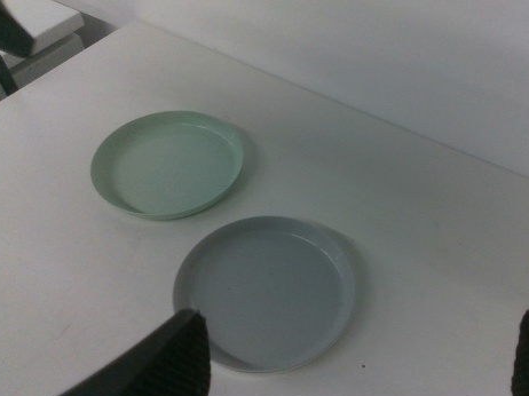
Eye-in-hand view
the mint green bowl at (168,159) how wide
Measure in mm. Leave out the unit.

183

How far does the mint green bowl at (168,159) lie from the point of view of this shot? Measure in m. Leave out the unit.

0.669

